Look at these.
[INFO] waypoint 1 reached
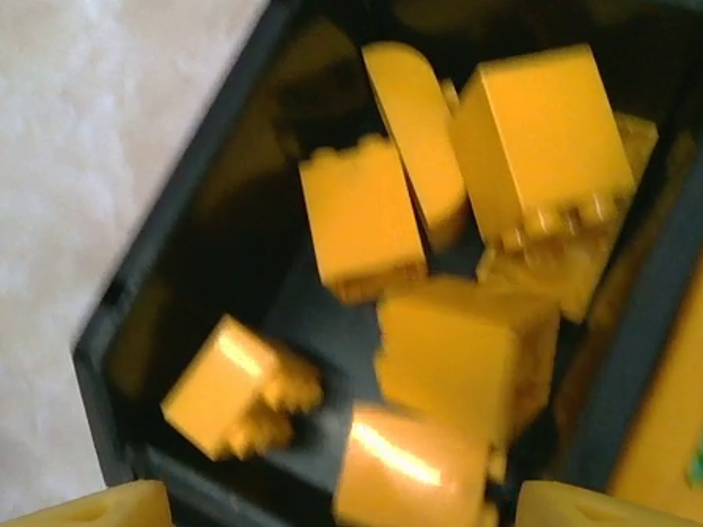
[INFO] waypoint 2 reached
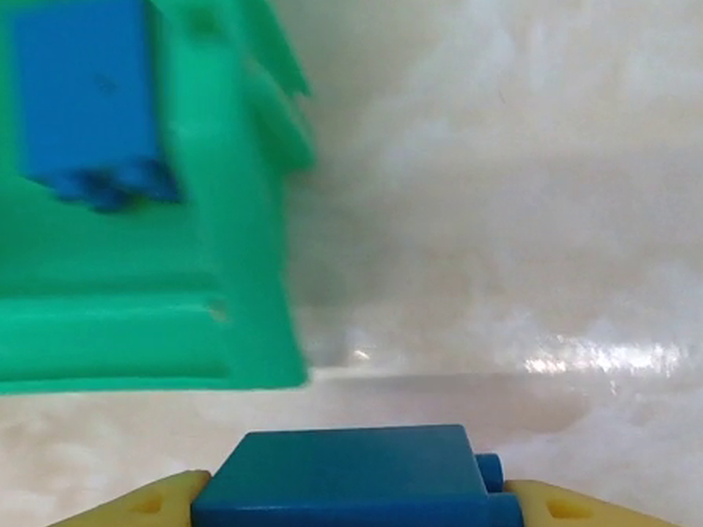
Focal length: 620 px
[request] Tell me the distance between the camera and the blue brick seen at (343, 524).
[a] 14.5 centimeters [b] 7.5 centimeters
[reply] b
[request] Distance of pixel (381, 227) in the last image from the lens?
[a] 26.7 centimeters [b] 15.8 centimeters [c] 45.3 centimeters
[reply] b
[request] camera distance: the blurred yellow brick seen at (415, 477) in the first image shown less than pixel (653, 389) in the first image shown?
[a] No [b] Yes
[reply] a
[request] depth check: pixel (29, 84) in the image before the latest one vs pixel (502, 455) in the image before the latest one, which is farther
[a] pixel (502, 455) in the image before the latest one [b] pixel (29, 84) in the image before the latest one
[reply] b
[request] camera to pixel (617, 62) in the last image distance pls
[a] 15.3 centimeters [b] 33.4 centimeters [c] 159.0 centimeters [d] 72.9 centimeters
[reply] a
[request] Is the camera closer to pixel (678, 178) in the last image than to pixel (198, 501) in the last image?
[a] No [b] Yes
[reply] a
